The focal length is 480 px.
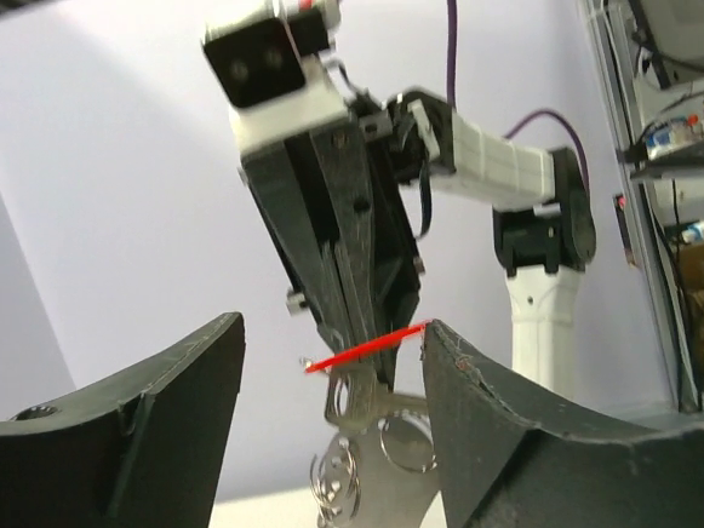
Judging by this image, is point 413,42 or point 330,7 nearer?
point 330,7

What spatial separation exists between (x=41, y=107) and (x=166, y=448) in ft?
3.089

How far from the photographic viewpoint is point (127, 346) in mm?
881

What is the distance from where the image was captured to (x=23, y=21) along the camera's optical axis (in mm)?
799

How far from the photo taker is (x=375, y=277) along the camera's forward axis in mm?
210

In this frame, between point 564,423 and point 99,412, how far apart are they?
0.071 meters

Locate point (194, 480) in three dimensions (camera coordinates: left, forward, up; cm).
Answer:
(3.6, 10.7, -4.9)

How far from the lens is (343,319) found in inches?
7.93

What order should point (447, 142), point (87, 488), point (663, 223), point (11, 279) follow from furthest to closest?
point (11, 279) → point (663, 223) → point (447, 142) → point (87, 488)

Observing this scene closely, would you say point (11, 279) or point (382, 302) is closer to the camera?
point (382, 302)

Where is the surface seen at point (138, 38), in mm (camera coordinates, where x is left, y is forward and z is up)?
(352, 781, 373)

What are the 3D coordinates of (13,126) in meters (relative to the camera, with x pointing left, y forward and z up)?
(0.601, 0.834, 0.244)

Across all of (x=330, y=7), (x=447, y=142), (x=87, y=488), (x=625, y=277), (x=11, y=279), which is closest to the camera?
(x=87, y=488)

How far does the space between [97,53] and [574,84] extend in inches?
30.15

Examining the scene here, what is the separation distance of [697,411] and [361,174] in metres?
0.760

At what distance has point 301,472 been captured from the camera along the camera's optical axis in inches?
34.54

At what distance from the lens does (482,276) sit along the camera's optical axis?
77.6 cm

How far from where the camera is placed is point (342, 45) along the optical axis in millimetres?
737

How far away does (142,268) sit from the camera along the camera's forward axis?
0.850 m

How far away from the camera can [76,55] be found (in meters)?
0.799

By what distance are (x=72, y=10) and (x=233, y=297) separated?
1.799ft

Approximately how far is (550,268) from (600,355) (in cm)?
35.7

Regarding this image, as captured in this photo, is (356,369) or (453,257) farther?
(453,257)
